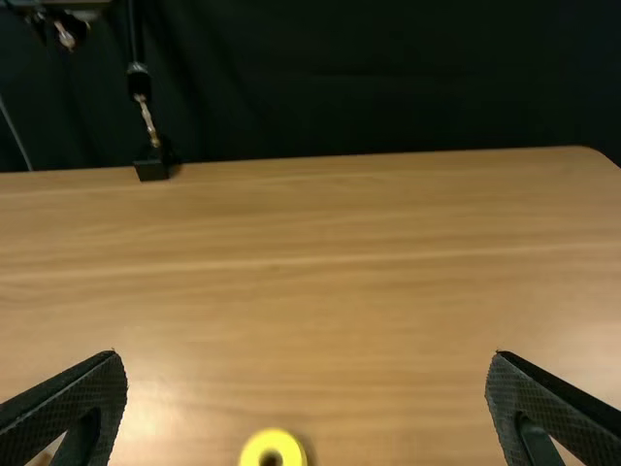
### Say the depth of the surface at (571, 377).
roughly 319 millimeters

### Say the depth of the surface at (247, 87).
roughly 660 millimeters

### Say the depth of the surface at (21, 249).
roughly 477 millimeters

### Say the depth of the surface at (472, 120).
roughly 669 millimeters

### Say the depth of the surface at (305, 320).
roughly 376 millimeters

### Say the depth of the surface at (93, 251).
roughly 466 millimeters

